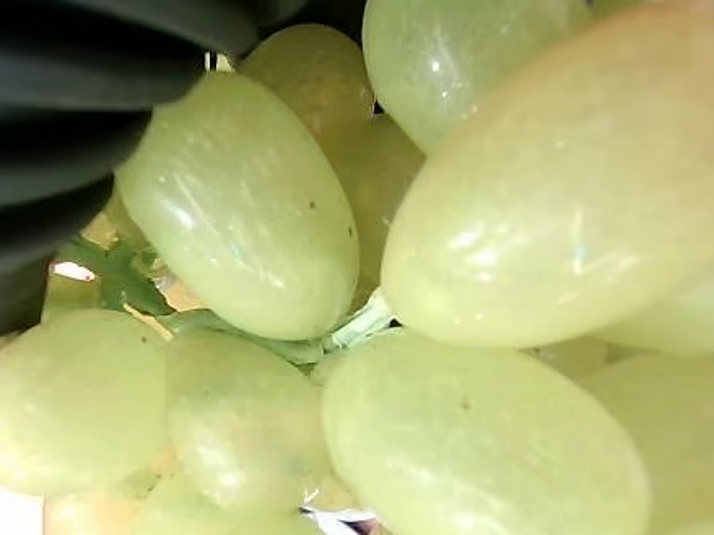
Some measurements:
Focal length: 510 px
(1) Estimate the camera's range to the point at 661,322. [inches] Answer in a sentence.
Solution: From where the picture was taken, the point at 661,322 is about 3 inches away.
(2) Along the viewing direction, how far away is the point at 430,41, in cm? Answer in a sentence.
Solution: The depth of the point at 430,41 is 8 centimetres.
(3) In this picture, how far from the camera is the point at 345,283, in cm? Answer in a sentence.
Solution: Looking through the camera, the point at 345,283 is about 8 centimetres away.
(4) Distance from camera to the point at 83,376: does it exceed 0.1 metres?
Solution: No.
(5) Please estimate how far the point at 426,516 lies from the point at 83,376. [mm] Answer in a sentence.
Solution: Measured in 3D, the distance from the point at 426,516 to the point at 83,376 is 51 millimetres.
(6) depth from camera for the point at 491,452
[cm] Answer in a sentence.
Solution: The camera sees the point at 491,452 at a depth of 6 centimetres.
